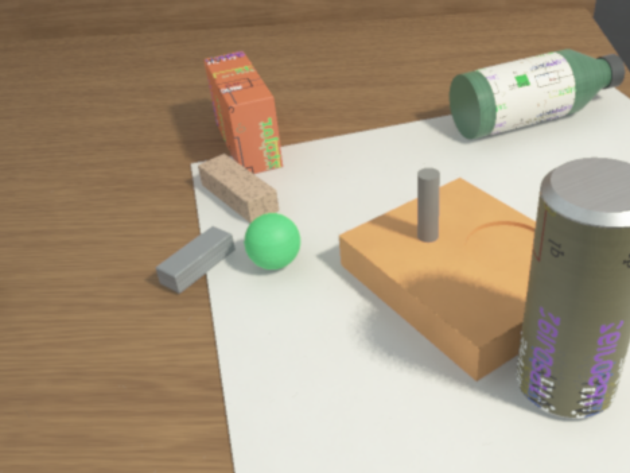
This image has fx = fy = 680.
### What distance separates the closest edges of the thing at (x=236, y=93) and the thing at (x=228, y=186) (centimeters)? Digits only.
0.5

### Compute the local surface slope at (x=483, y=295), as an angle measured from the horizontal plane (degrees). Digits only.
0

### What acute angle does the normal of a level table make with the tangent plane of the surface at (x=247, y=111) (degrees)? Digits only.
1

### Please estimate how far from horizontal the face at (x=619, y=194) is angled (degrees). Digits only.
0

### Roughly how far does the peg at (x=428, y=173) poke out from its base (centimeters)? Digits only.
4.9

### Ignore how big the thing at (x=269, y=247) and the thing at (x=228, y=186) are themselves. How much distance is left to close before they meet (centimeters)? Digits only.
3.4

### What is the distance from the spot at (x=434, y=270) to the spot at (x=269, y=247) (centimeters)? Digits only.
11.1

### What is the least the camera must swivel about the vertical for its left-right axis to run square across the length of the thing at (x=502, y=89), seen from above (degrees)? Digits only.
76

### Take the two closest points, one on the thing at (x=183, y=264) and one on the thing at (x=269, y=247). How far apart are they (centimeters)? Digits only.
1.6

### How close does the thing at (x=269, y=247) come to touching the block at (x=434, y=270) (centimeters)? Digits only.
2.7

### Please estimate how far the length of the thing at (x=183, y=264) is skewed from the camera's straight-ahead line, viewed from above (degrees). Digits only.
42

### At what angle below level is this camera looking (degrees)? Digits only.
37

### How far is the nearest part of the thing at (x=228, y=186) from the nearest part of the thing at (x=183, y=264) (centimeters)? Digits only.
3.0

